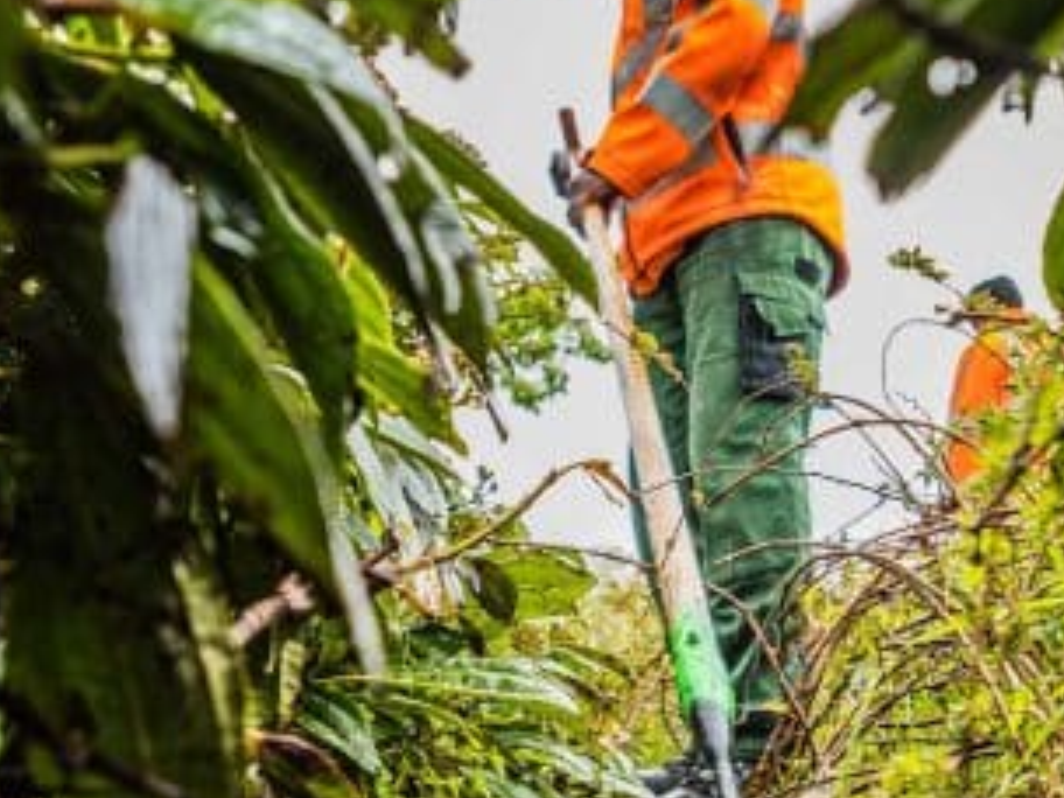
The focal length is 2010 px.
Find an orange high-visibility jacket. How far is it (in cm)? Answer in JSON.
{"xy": [712, 71], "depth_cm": 354.3}
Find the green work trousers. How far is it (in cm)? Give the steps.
Position in the image: (747, 435)
Edge pixels: (740, 225), (754, 757)
Apparent size = √((754 - 740)² + (757 - 225)²) = 532 px
True size ≈ 90.8 cm
Depth = focal length × true size / apparent size = 2010 × 90.8 / 532 = 343.1 cm
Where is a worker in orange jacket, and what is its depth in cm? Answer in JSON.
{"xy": [715, 229], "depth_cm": 357.4}
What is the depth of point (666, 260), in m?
3.660
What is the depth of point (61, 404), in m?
1.410
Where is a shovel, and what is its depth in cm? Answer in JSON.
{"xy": [670, 537], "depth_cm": 296.2}
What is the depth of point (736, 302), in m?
3.483
